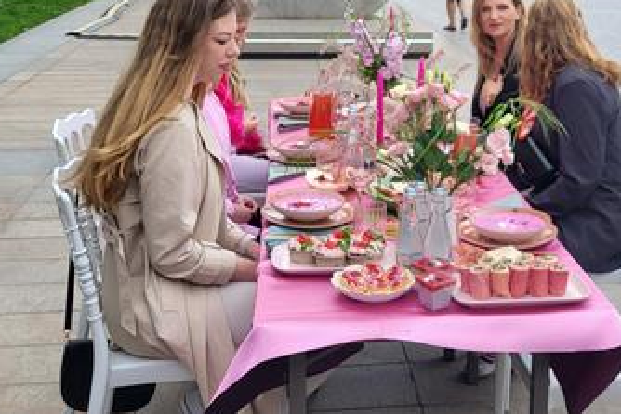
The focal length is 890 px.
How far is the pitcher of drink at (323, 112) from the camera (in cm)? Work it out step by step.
Opposite edges: (324, 91), (320, 139)
Real span ≈ 22.6 cm
Span in pixels = √((324 − 320)² + (139 − 91)²) = 48 px
Distance = focal length × real span ÷ span in pixels = 890 × 22.6 ÷ 48 = 419.0 cm
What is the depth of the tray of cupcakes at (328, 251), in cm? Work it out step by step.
Opposite edges: (269, 259), (386, 243)
Real span ≈ 35.4 cm
Span in pixels = √((386 − 269)² + (259 − 243)²) = 118 px
Distance = focal length × real span ÷ span in pixels = 890 × 35.4 ÷ 118 = 267.0 cm
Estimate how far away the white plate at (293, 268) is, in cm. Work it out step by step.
Opposite edges: (272, 248), (330, 274)
Real span ≈ 18.7 cm
Span in pixels = √((330 − 272)² + (274 − 248)²) = 64 px
Distance = focal length × real span ÷ span in pixels = 890 × 18.7 ÷ 64 = 260.0 cm
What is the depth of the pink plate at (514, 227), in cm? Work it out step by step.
Opposite edges: (471, 225), (550, 225)
Real span ≈ 25.7 cm
Span in pixels = 550 − 471 = 79 px
Distance = focal length × real span ÷ span in pixels = 890 × 25.7 ÷ 79 = 289.5 cm
